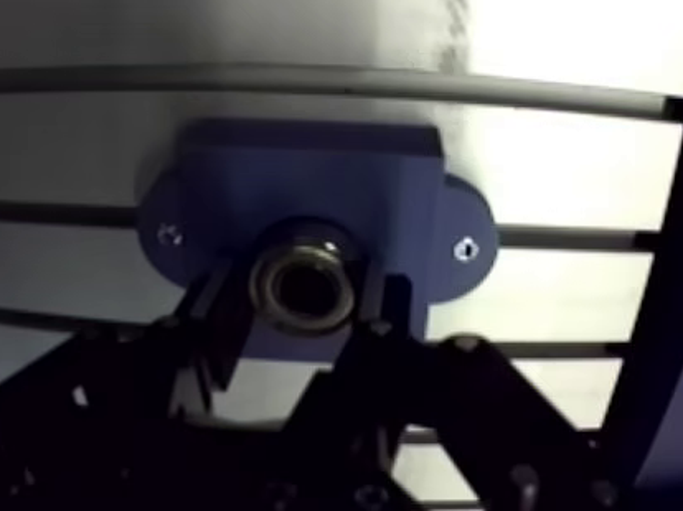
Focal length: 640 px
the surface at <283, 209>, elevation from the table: 23 mm
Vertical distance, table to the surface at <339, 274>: 34 mm
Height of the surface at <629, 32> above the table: 0 mm
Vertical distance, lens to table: 185 mm
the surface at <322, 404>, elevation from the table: 106 mm
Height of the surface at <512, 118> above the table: 0 mm
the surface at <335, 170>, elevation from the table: 23 mm
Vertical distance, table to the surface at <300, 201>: 23 mm
